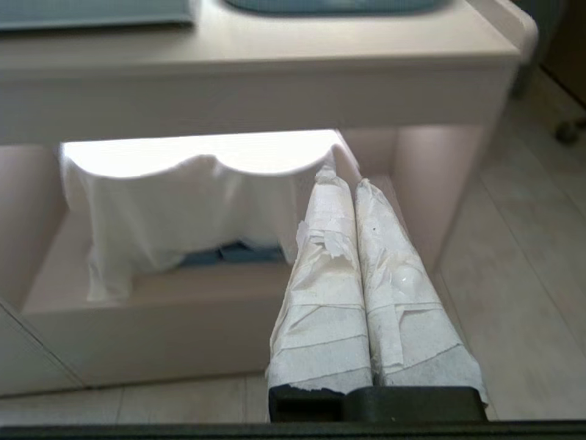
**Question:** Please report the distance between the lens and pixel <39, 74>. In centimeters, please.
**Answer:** 44.7

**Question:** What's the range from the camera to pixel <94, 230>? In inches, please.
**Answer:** 30.3

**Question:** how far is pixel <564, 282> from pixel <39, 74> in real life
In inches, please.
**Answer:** 60.7

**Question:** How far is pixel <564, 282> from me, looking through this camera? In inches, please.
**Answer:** 51.6

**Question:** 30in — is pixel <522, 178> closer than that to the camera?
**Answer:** No

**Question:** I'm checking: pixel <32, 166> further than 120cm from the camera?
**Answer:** No

